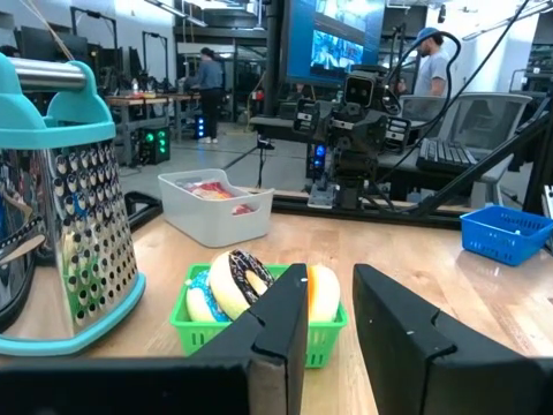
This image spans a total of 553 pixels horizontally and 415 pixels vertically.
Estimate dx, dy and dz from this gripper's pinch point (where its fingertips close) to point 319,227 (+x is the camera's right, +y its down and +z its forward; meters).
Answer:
(0.066, 0.017, 0.588)

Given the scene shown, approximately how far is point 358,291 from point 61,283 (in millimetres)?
307

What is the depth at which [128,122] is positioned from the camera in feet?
15.246

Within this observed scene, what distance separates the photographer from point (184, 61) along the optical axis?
5229 millimetres

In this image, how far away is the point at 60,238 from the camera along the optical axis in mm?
317

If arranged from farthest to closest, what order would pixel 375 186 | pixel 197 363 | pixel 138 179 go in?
pixel 138 179 → pixel 375 186 → pixel 197 363

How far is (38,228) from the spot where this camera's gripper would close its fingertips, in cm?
29.1

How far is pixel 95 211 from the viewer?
0.350 meters

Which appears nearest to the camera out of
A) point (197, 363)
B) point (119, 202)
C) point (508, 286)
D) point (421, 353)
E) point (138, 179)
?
point (197, 363)

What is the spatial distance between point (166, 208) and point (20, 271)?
0.360 meters

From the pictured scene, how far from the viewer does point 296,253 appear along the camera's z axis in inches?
23.22

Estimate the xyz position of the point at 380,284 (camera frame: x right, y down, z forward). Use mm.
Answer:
(25, 18, 89)

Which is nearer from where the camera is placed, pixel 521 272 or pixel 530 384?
pixel 530 384

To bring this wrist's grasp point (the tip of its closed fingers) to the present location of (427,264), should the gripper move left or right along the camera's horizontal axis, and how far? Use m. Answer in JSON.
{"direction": "right", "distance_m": 0.220}

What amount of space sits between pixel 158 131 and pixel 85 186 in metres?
4.836

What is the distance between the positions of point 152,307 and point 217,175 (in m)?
0.367

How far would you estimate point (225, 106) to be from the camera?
5481 millimetres

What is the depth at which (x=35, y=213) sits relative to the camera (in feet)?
1.011

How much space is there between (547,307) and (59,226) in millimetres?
558

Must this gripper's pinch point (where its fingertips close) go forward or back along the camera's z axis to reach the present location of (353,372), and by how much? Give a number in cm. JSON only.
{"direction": "forward", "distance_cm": 23.2}

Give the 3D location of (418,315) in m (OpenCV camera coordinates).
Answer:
(0.028, 0.021, 0.072)

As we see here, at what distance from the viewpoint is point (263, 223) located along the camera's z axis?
63.5 centimetres

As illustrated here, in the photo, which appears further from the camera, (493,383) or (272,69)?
(272,69)

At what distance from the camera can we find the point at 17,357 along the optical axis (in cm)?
33.8

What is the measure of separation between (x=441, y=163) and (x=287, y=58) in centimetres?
55.8

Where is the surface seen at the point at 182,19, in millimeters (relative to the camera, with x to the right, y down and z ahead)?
(-1254, -2526, 5067)
